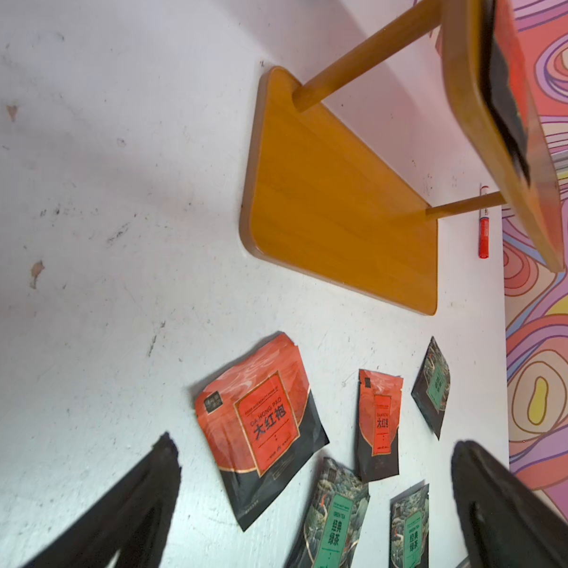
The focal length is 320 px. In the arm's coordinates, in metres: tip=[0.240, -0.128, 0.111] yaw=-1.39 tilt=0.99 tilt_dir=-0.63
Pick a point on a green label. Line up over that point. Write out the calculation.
Green label: at (331, 549)
Spot straight below the gripper: (165, 403)
Gap right in the picture: about 0.125 m
Gap up in the picture: about -0.116 m
Picture right, in the arm's axes = (cos(yaw), sin(yaw)) = (cos(-1.39), sin(-1.39)) = (0.180, -0.984)
Picture up, in the arm's axes = (-sin(yaw), cos(yaw)) = (0.984, 0.180)
Move = gap right * picture right + gap up * picture up = 0.125 * (0.180, -0.984) + (-0.116) * (0.984, 0.180) = (-0.092, -0.144) m
New position = tip + move = (0.240, -0.128) + (-0.092, -0.144) = (0.148, -0.272) m
Distance to move = sqrt((-0.092)^2 + (-0.144)^2) = 0.171 m
Lined up before the move (within 0.02 m)? 0.171 >= 0.02, so no
